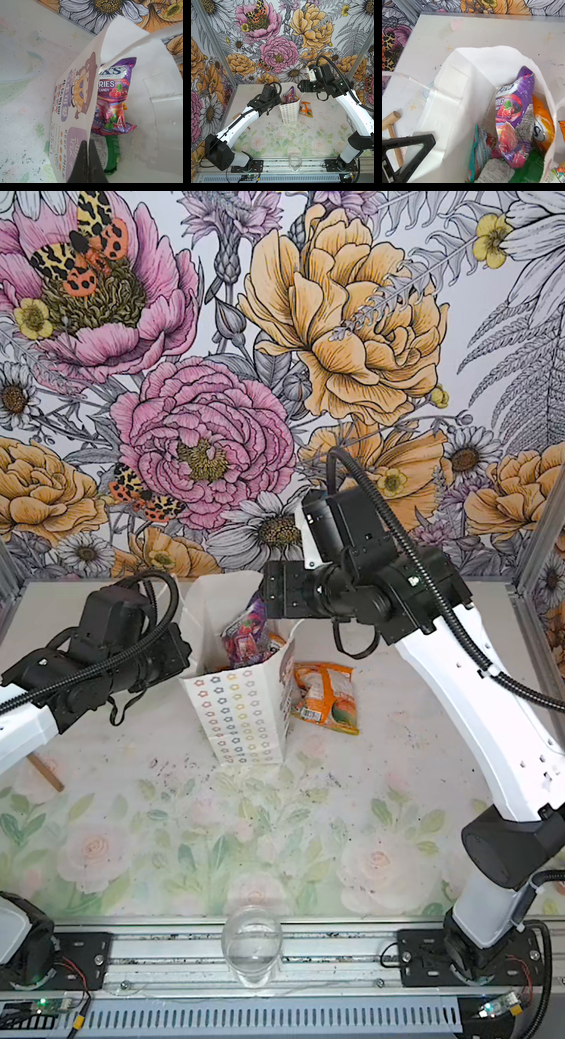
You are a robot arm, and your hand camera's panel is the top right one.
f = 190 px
Between the purple packet at (513, 104) and point (528, 11), the greater distance from the camera belongs to point (528, 11).
The distance between the lens and point (386, 115) is 684 millimetres.
Point (518, 40) lies at a distance from the purple packet at (513, 104) of about 326 millimetres.
Point (423, 53) lies at a distance from point (386, 115) of about 233 millimetres.
Seen from the camera, point (460, 113) lies at a depth of 291 millimetres.
Along the optical axis, point (386, 106) lies beyond point (536, 122) by 409 millimetres.
For point (423, 53) versus point (518, 40), the deeper object is point (423, 53).
